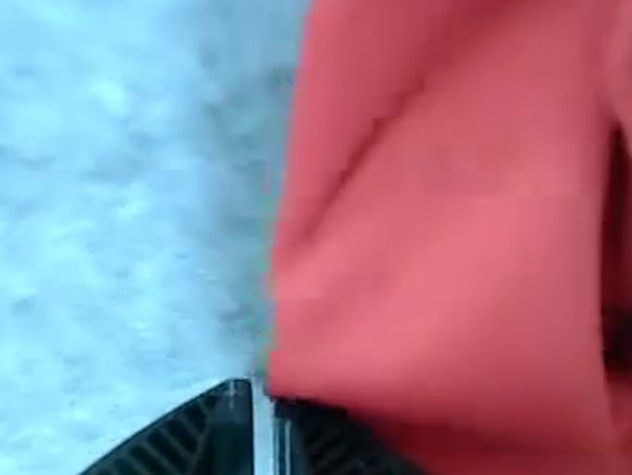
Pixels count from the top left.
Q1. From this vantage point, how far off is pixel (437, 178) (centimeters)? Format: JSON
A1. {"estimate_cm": 10.6}

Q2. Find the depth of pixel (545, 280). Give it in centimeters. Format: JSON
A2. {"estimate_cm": 11.1}

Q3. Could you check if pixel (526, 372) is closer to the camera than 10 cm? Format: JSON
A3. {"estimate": false}

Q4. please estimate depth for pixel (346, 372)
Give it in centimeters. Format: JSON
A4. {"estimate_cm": 11.9}

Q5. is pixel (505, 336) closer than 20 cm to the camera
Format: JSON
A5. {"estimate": true}

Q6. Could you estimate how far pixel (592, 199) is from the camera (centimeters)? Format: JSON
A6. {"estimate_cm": 10.6}

